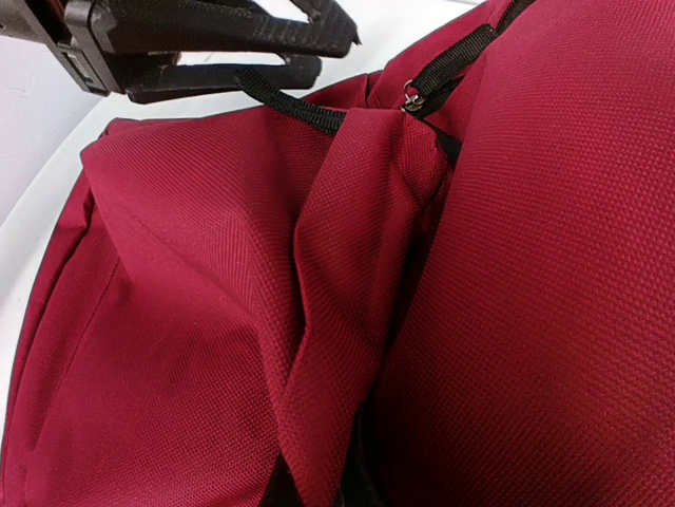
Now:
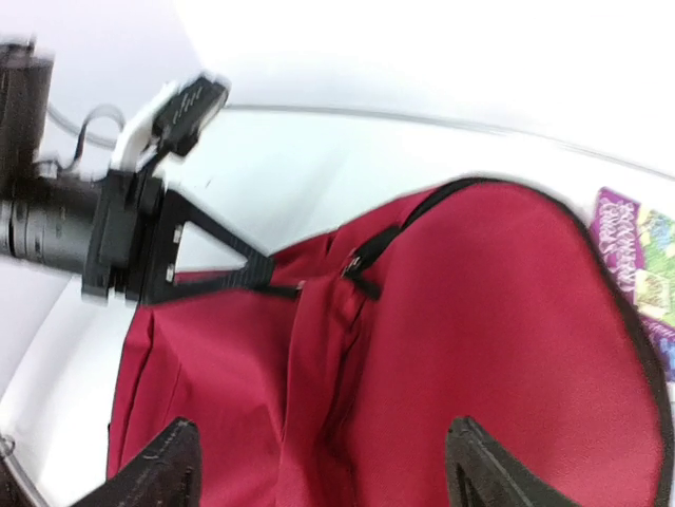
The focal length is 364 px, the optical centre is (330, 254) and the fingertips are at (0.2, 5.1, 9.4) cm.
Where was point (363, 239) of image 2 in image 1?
[426, 63]
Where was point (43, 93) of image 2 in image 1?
out of view
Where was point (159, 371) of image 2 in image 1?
[89, 265]
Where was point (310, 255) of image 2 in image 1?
[341, 101]
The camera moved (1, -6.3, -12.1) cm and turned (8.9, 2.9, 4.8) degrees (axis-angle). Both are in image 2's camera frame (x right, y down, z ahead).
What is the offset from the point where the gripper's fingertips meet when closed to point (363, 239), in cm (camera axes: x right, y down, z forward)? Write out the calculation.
Match in image 1: (426, 63)
Lens distortion: too large to triangulate
Depth by eye ≈ 30.0 cm
Right of the camera = (x - centre x) · depth / focal length = (363 - 330) · 30.0 / 364 = 2.7 cm
Down from the camera = (y - centre y) · depth / focal length = (239 - 254) · 30.0 / 364 = -1.2 cm
Offset = (right, down, depth) - fingertips = (2.7, -1.2, 30.0) - (0.2, 5.1, 9.4) = (2.5, -6.3, 20.6) cm
Would closing now pinch that exact spot? no
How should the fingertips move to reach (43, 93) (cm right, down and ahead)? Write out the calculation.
Match in image 1: out of view, so can't triangulate
Depth by eye ≈ 13.4 cm
Right of the camera ≈ -14.7 cm
Down from the camera ≈ -8.3 cm
Offset = (right, down, depth) - fingertips = (-14.7, -8.3, 13.4) - (0.2, 5.1, 9.4) = (-14.9, -13.4, 4.0) cm
Would closing now pinch that exact spot? no
